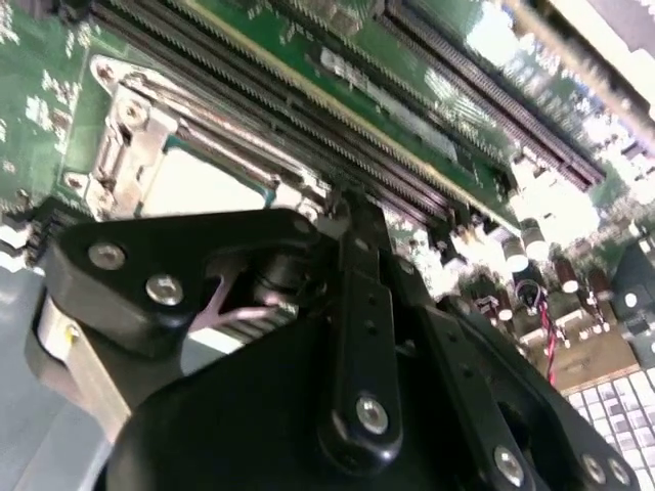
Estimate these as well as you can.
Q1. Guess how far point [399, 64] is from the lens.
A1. It's about 0.12 metres away.

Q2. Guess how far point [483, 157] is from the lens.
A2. It's about 0.14 metres away.

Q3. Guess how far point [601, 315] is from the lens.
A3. It's about 0.17 metres away.

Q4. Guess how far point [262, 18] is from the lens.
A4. It's about 0.10 metres away.

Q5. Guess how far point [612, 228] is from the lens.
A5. It's about 0.15 metres away.

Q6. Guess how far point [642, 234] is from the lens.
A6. It's about 0.15 metres away.

